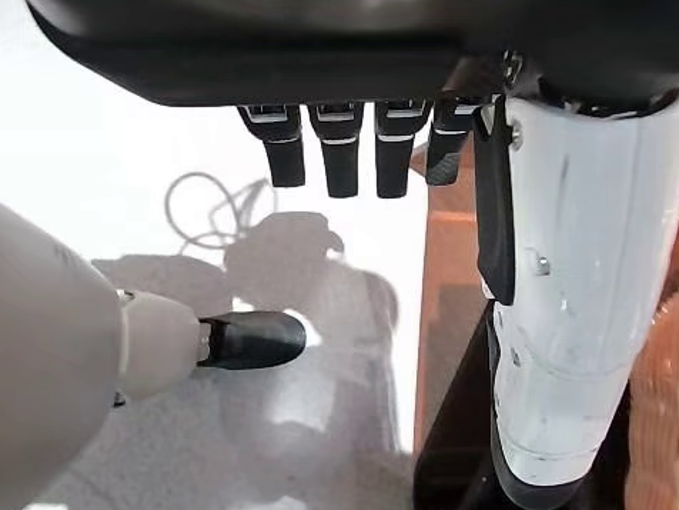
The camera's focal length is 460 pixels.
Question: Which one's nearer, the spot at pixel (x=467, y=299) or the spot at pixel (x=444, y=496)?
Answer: spot at pixel (x=444, y=496)

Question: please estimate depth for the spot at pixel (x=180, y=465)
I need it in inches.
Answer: 19.5

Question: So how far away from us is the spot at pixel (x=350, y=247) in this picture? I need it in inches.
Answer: 21.7

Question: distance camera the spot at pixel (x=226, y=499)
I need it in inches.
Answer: 19.5

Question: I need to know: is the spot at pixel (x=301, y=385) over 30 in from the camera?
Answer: No.

